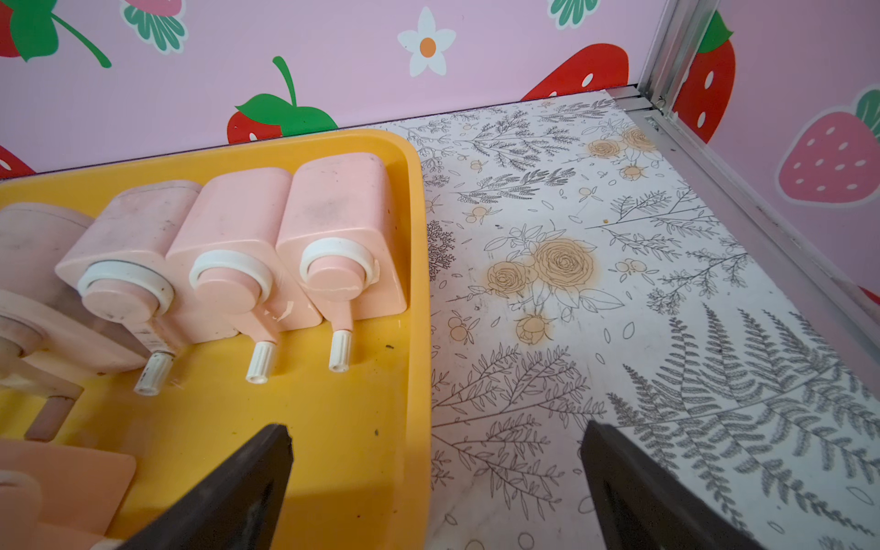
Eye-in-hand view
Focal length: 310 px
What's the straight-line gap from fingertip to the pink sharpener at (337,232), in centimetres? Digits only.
9.5
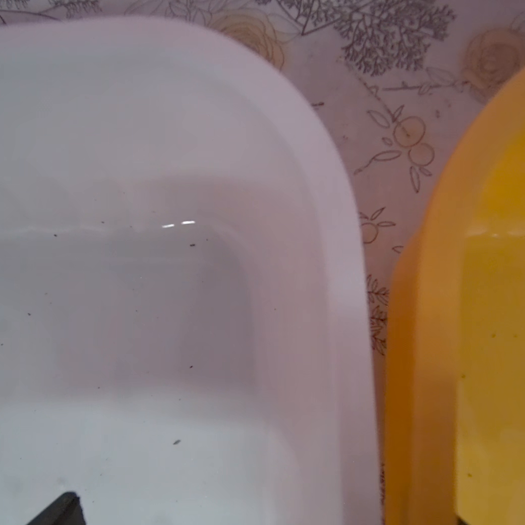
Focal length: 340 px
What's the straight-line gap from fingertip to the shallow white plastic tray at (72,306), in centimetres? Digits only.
10.2
